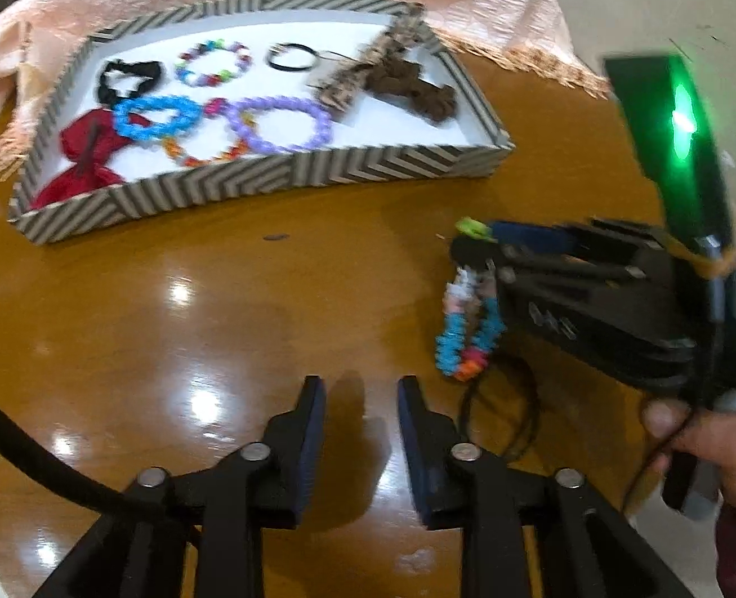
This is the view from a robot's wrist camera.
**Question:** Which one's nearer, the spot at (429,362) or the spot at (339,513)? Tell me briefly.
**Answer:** The spot at (339,513) is closer to the camera.

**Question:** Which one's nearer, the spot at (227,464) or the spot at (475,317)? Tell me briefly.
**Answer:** The spot at (227,464) is closer to the camera.

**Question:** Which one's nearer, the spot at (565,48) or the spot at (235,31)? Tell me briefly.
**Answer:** The spot at (235,31) is closer to the camera.

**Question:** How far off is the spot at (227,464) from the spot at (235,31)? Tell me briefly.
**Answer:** Somewhere around 0.353 m.

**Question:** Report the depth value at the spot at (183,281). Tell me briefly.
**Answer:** Close to 0.166 m.

